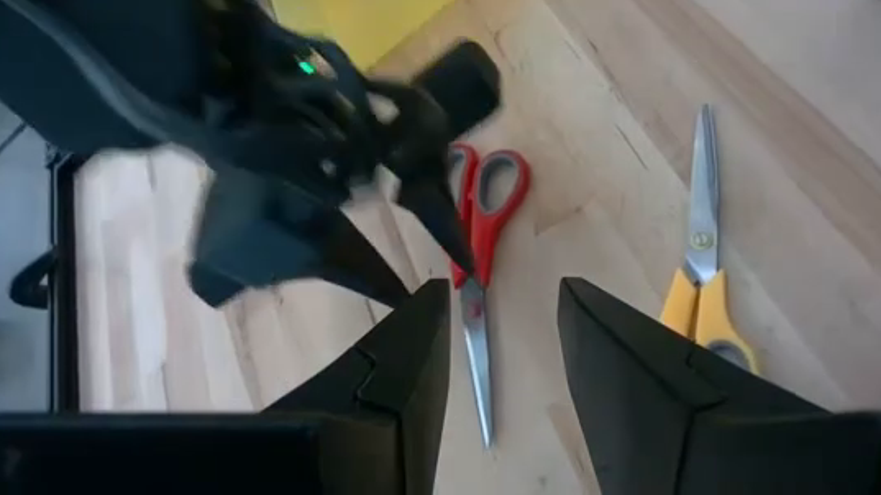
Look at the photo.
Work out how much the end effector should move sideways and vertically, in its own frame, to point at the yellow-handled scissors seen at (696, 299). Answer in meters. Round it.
Right: 0.11 m, then down: 0.09 m
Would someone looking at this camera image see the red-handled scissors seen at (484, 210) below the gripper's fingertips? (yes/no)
No
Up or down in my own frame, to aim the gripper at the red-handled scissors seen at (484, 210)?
Down
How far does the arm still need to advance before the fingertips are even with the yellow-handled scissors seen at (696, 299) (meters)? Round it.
0.15 m
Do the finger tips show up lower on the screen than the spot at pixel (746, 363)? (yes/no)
No
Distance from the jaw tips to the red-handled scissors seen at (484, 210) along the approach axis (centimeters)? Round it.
24 cm
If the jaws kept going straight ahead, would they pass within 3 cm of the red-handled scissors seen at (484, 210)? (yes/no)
No
